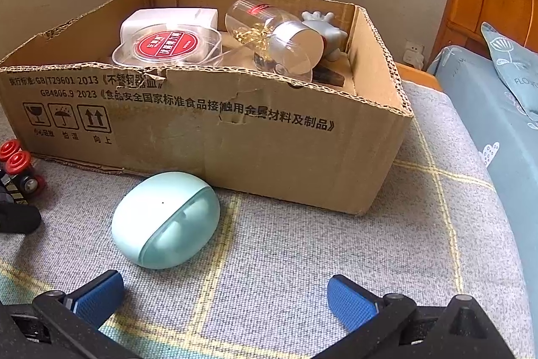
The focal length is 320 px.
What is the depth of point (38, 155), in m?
0.202
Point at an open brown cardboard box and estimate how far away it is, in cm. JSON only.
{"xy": [237, 141], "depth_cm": 15.3}
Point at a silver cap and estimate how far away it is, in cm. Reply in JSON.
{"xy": [280, 35], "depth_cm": 20.4}
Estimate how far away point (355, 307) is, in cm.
10.5
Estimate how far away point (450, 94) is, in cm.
77.8
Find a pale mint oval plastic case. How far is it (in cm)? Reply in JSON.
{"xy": [165, 220], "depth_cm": 14.5}
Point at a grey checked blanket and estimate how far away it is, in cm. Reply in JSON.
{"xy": [322, 251], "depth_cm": 16.4}
